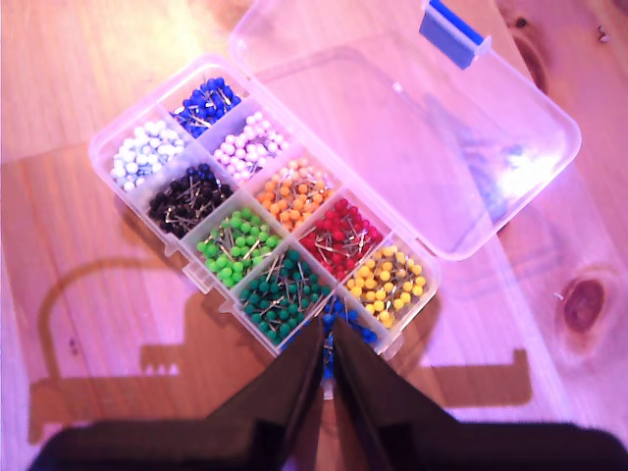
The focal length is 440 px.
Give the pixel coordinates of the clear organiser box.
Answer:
(490, 147)

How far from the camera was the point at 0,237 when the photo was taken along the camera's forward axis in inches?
6.61

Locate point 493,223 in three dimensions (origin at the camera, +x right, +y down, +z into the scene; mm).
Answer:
(71, -6, 185)

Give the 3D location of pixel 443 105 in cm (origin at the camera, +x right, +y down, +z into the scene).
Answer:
(5.4, -5.8, 19.6)

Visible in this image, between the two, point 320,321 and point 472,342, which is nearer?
point 320,321

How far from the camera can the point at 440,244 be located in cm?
18.0

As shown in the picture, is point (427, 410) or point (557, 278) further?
point (557, 278)

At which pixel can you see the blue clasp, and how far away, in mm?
[451, 29], 162 mm

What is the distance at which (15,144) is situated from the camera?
0.177 m

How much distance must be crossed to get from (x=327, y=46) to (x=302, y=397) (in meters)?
0.161

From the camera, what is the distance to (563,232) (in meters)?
0.186

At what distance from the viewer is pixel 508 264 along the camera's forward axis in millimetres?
181

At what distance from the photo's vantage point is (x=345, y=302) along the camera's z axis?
16.1 cm

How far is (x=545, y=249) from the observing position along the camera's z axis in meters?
0.183

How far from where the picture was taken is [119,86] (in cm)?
18.6

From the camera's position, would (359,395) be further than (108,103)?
No

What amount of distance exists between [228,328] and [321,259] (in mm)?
43

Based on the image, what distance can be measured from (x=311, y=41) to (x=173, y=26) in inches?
2.39

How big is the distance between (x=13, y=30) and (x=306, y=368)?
196 millimetres
